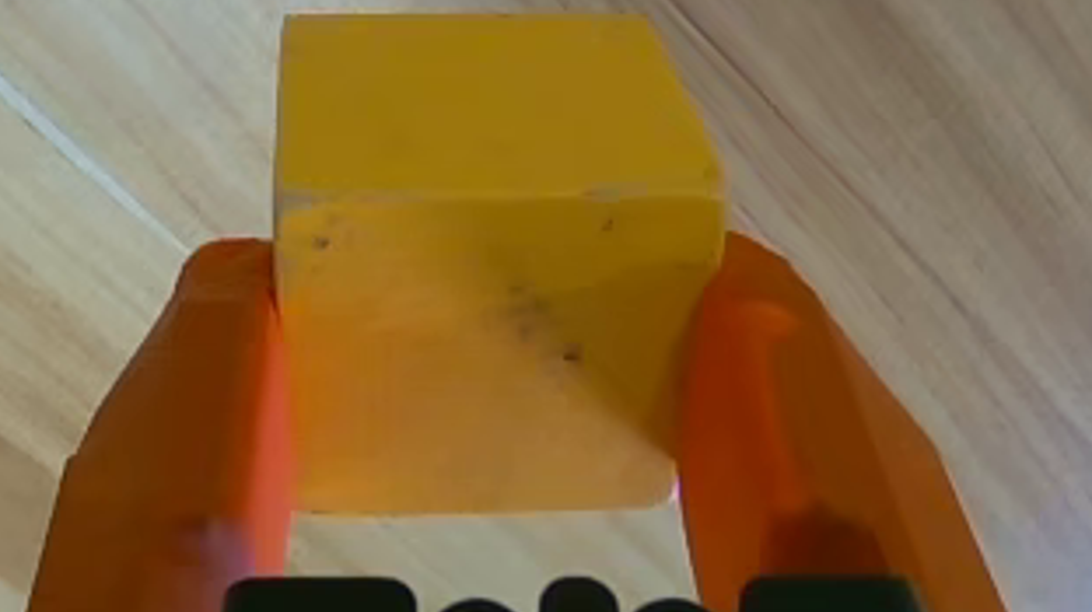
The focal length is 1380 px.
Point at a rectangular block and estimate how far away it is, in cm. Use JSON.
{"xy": [498, 183], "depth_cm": 12.5}
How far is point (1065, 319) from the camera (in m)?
0.255
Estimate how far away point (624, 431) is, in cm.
14.0
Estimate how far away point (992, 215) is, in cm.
24.4
